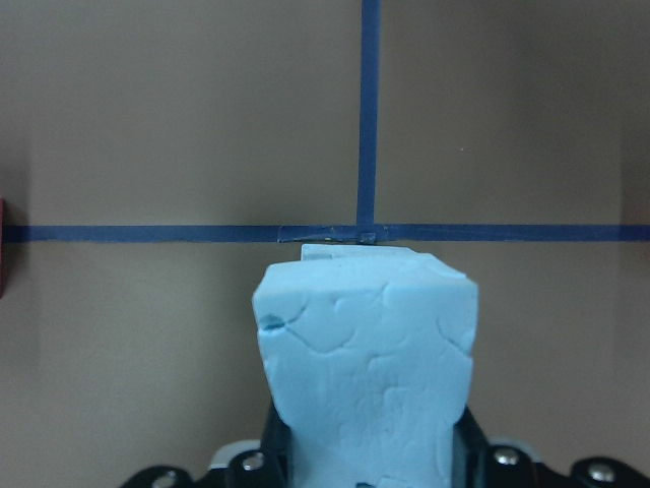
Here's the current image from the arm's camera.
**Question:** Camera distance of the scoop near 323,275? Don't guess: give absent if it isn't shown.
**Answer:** absent

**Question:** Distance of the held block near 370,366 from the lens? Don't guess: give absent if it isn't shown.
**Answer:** 13.5 cm

